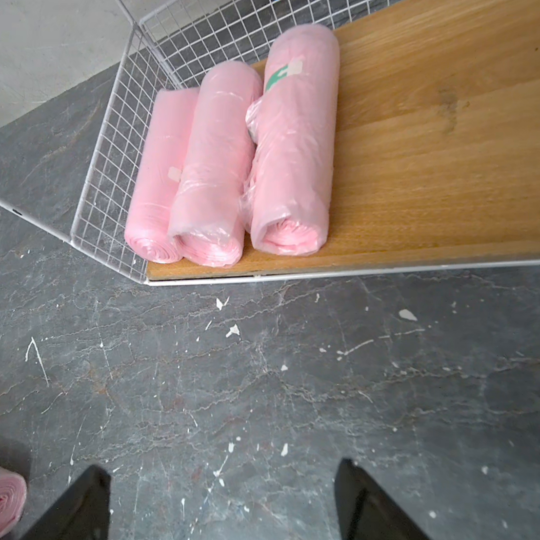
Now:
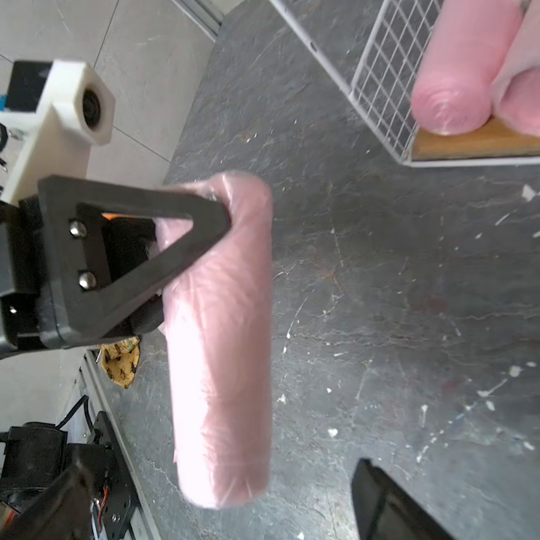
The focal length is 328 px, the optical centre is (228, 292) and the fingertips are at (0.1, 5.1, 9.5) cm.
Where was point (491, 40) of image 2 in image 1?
[166, 204]
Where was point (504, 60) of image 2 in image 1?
[169, 223]
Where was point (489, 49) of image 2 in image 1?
[162, 210]
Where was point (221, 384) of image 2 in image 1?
out of view
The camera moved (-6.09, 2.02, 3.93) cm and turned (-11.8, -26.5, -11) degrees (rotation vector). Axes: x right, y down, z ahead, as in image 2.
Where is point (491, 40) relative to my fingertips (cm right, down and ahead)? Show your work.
Match in image 1: (166, 204)
Lens distortion: small
Corrected for the turn = (166, 204) rotated by (11.8, 26.5, 11) degrees = (350, 125)
Parallax in x = 350 - 491 = -141 px
Pixels from centre = 350 - 228 = 122 px
Depth = (focal length * move right - pixels from centre * move ahead) / parallax = (328 * (-6.09) - 122 * 3.93) / (-141) = (-1997.52 - 479.46) / (-141) = -2476.98 / (-141) = 17.6 cm
Right of the camera ~ 14.2 cm
Down from the camera ~ -12.7 cm
From the fingertips = (right, down, depth) - fingertips = (14.2, -12.7, 17.6) - (0.1, 5.1, 9.5) = (14.1, -17.8, 8.1) cm
Would closing now pinch that exact spot? no
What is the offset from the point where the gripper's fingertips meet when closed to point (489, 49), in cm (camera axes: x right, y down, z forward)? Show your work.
Match in image 1: (162, 210)
Lens distortion: small
Corrected for the turn = (162, 210) rotated by (11.8, 26.5, 11) degrees = (344, 132)
Parallax in x = 344 - 489 = -145 px
Pixels from centre = 344 - 228 = 116 px
Depth = (focal length * move right - pixels from centre * move ahead) / parallax = (328 * (-6.09) - 116 * 3.93) / (-145) = (-1997.52 - 455.88) / (-145) = -2453.4 / (-145) = 16.9 cm
Right of the camera ~ 13.5 cm
Down from the camera ~ -11.7 cm
From the fingertips = (right, down, depth) - fingertips = (13.5, -11.7, 16.9) - (0.1, 5.1, 9.5) = (13.4, -16.8, 7.4) cm
Would closing now pinch that exact spot? no
